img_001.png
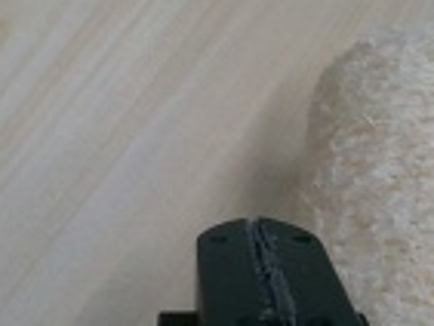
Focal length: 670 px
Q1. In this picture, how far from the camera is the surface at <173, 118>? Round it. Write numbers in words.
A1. Seventeen centimetres

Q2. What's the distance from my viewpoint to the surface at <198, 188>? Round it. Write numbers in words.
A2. Sixteen centimetres

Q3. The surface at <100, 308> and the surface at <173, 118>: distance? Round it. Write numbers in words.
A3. Five centimetres

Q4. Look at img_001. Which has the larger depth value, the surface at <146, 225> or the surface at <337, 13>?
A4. The surface at <337, 13>

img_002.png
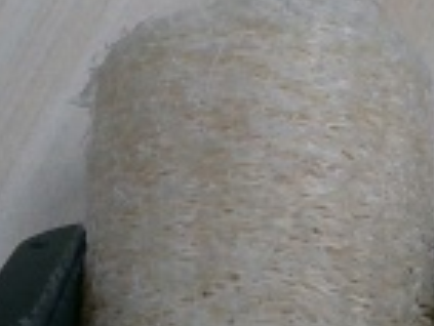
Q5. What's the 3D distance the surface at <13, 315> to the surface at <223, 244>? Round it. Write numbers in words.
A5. Two centimetres

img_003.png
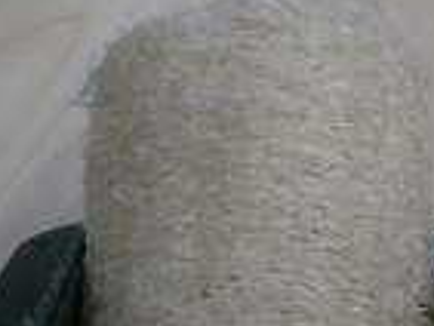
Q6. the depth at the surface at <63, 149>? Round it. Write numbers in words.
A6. Fifteen centimetres

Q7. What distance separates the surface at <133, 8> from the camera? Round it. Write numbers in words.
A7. Seventeen centimetres

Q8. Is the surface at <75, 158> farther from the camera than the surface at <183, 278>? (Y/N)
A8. Y

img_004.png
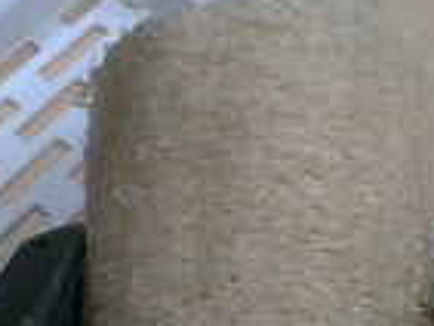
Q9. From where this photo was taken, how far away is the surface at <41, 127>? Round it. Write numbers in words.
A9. Sixteen centimetres

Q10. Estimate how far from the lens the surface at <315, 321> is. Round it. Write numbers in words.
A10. Seven centimetres

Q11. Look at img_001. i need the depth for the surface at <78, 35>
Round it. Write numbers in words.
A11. Eighteen centimetres

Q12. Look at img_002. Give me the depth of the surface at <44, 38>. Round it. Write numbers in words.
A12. Fourteen centimetres

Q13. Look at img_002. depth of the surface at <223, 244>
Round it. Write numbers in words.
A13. Seven centimetres

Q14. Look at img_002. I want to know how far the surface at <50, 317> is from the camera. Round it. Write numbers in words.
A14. Seven centimetres

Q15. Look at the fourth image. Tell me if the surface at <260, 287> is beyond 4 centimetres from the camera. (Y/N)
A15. Y

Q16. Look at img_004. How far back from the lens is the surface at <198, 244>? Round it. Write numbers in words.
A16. Seven centimetres

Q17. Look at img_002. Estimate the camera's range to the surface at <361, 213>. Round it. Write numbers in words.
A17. Seven centimetres

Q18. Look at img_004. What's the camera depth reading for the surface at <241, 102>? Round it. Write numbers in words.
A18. Eight centimetres

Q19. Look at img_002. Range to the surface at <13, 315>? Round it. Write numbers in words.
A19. Seven centimetres

